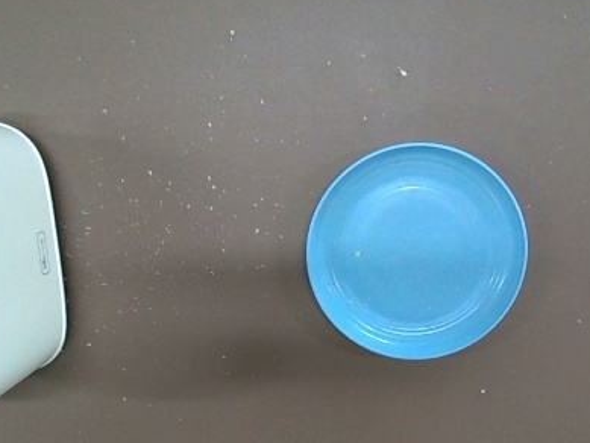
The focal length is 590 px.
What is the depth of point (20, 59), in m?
0.520
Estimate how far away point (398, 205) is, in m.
0.536
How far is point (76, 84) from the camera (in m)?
0.524
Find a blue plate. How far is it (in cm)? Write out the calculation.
Pixel: (417, 234)
Endpoints: (307, 251), (527, 251)
Apparent size = 527 − 307 = 220 px
Real size ≈ 19.8 cm
Distance from the camera = focal length × real size ÷ apparent size = 590 × 19.8 ÷ 220 = 53.1 cm
